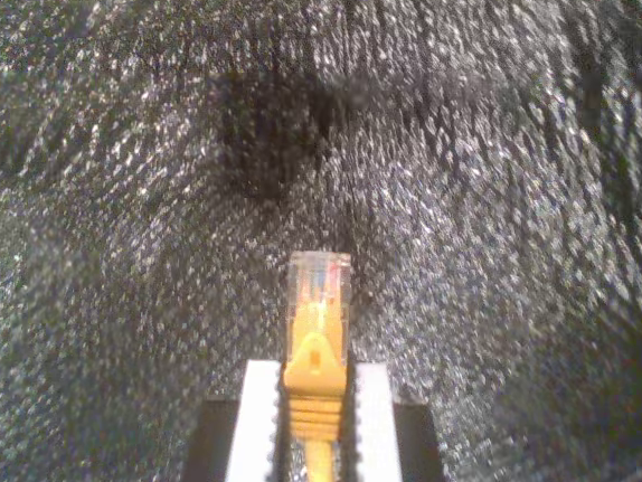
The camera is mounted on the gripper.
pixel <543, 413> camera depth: 409 mm.
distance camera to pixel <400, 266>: 408 mm.
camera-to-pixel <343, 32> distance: 399 mm.
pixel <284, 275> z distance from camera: 405 mm.
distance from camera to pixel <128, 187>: 400 mm.
